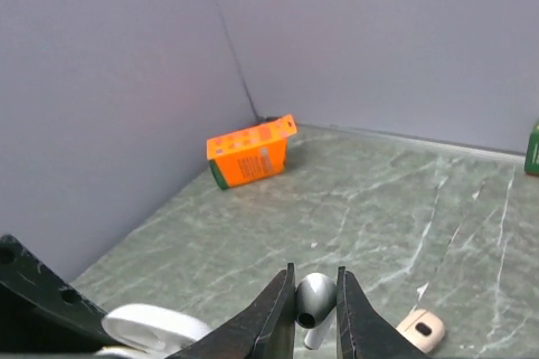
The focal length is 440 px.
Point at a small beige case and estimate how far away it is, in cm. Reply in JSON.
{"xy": [424, 329], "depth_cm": 48.0}
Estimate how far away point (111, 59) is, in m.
0.69
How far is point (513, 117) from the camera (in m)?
0.70
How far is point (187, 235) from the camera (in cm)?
72.0
